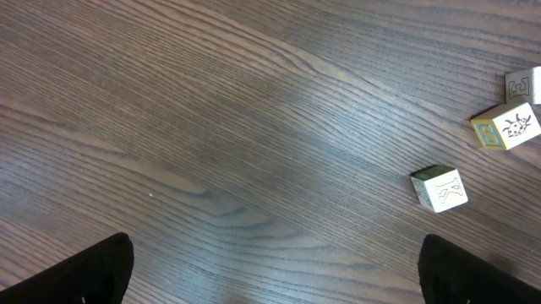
Work out how far the pale block @ (522,80) is from the camera's viewpoint. Measure in centimetres. Number only. 23.1
Wrist camera view: which way, up or down, to aim the gripper at the pale block @ (522,80)? up
Exercise: find the lateral displacement from the fingertips to the pale block @ (522,80). Measure in centimetres. 21.4 right
